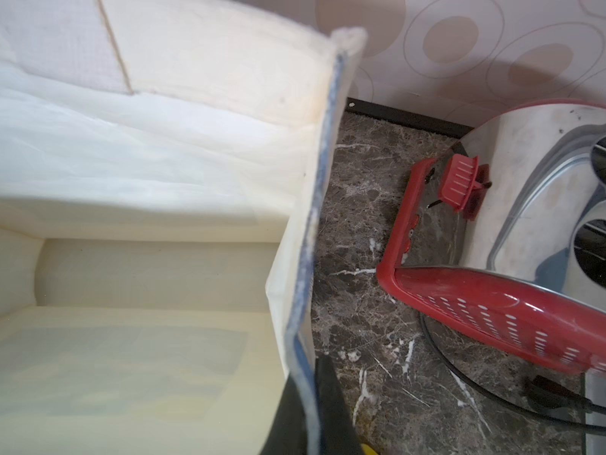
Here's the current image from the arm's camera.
Does the TCP fall short of the toaster at [520, 315] after 10 cm along its heading? Nope.
hmm, the toaster at [520, 315]... left of my hand or right? right
